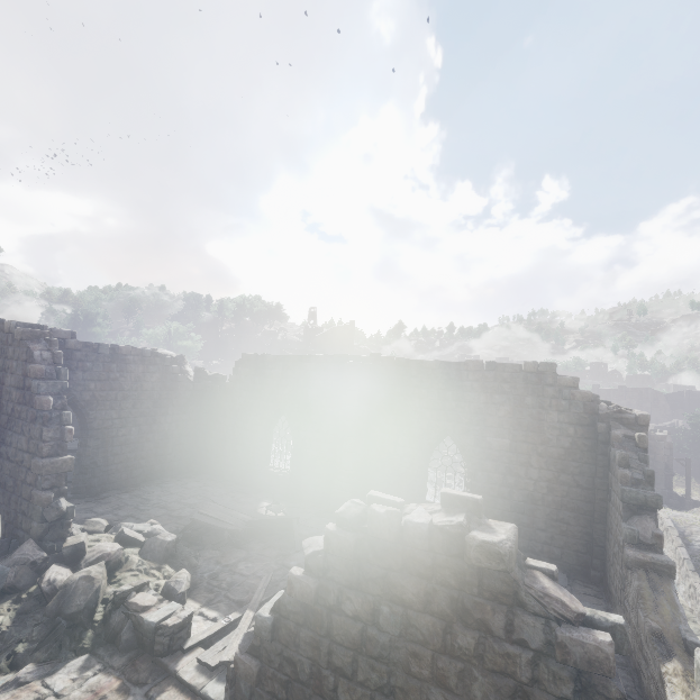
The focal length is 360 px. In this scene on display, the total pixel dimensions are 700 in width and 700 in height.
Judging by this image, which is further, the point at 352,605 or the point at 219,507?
the point at 219,507

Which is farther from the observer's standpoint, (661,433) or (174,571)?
(661,433)

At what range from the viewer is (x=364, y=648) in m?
5.08

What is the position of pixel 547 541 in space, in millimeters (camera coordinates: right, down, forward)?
(6794, 6605, 12267)

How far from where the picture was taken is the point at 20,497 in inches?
395

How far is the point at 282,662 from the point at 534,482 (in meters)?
10.3

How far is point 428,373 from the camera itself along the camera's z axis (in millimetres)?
14843

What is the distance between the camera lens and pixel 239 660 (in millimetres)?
5968

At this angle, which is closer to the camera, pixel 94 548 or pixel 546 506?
pixel 94 548

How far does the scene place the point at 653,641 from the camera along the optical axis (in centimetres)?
650

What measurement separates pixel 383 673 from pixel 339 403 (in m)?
11.9

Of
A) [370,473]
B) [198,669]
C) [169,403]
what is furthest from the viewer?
[169,403]

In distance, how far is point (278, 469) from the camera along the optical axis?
18032 mm

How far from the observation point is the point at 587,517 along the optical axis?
11870 millimetres

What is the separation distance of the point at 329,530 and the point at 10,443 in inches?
429

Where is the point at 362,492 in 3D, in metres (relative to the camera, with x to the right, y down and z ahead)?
(0.54, 6.23, 15.50)

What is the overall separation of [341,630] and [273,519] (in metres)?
8.22

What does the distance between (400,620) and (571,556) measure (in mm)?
10237

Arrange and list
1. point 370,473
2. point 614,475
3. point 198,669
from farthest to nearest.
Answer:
point 370,473 > point 614,475 > point 198,669

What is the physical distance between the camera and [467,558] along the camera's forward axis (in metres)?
4.51

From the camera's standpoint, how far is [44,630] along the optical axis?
23.9 ft

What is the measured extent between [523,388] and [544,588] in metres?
9.80

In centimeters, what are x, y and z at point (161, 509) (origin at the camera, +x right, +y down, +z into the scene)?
(-775, 660, 1470)
